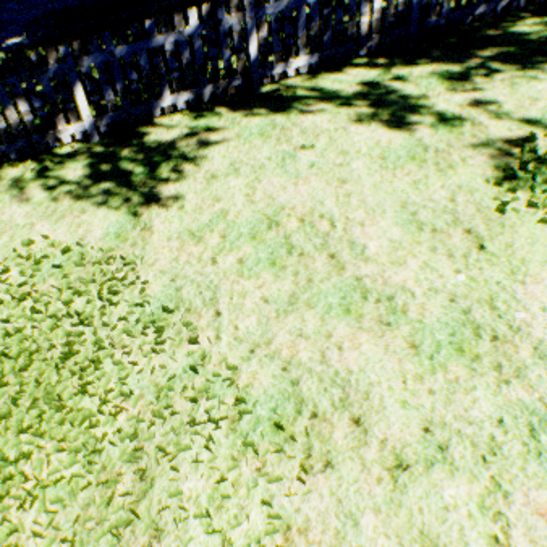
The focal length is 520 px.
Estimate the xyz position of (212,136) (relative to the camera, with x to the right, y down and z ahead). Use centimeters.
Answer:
(-86, -182, 701)

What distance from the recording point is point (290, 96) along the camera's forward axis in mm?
7688

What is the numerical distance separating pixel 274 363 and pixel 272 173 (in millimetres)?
2800

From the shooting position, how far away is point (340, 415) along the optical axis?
3675 mm

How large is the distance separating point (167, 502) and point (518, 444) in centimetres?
225

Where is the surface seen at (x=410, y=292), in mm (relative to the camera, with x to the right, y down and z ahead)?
(1103, 169, 4541)

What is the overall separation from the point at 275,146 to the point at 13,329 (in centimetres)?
384

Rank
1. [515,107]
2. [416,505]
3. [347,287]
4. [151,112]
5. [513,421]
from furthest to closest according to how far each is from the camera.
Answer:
1. [151,112]
2. [515,107]
3. [347,287]
4. [513,421]
5. [416,505]

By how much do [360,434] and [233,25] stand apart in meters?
5.91

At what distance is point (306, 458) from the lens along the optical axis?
343cm

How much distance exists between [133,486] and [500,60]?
7352 millimetres

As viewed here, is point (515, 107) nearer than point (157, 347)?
No

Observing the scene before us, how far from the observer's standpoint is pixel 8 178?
6730 millimetres

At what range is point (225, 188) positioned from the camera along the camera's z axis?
6.02 m

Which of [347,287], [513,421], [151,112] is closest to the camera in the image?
[513,421]

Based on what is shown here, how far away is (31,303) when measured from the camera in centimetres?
478

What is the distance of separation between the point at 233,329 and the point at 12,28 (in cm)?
1230

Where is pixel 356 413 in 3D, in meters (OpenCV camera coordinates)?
(0.56, 0.98, 3.68)

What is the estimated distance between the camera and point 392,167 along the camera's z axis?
6013 millimetres

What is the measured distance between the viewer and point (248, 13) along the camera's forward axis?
23.5 feet

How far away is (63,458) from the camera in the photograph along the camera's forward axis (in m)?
3.50

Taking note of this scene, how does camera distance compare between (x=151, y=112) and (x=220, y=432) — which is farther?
(x=151, y=112)

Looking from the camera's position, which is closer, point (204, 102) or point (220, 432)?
point (220, 432)
